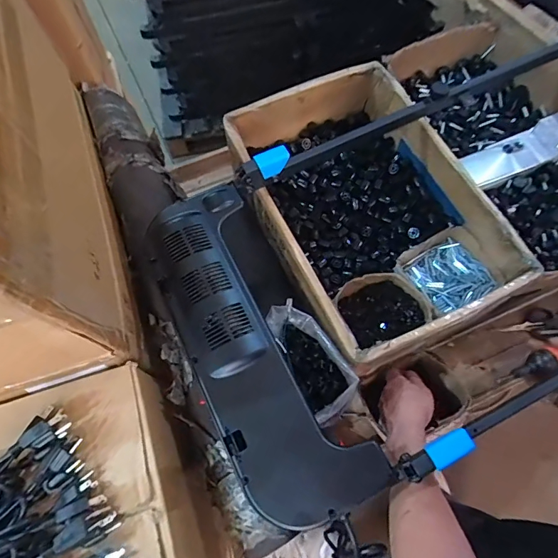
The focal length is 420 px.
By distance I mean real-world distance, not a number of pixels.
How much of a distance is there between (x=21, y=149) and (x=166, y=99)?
140.2 cm

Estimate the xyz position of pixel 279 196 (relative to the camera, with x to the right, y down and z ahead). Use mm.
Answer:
(1, -165, 834)

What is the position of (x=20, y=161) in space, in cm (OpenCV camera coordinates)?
(-25.1, -11.4, 40.8)

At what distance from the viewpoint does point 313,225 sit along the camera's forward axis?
843 mm

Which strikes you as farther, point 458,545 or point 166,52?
point 166,52

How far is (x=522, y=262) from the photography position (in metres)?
0.67

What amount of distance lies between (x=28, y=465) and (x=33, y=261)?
292 mm

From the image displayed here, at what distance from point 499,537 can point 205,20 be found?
160.5 centimetres

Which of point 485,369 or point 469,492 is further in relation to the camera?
point 469,492

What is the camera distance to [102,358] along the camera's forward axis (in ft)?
1.71

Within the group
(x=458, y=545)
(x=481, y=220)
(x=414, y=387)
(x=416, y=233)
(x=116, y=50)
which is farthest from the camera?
(x=116, y=50)

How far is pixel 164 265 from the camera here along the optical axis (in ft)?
1.95

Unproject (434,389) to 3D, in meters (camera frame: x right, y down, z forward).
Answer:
(0.281, 0.200, 0.756)

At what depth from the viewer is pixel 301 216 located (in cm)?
84.7

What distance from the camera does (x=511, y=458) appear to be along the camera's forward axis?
54.00 inches

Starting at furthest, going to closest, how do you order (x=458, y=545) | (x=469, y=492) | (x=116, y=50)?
(x=116, y=50) → (x=469, y=492) → (x=458, y=545)

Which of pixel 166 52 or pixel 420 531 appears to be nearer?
pixel 420 531

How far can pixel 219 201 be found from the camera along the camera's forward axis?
653 mm

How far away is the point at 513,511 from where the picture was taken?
50.97 inches

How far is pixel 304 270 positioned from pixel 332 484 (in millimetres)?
305

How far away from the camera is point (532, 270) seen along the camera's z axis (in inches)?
25.32

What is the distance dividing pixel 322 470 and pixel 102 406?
0.935 feet

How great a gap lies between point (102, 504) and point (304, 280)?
1.328 ft
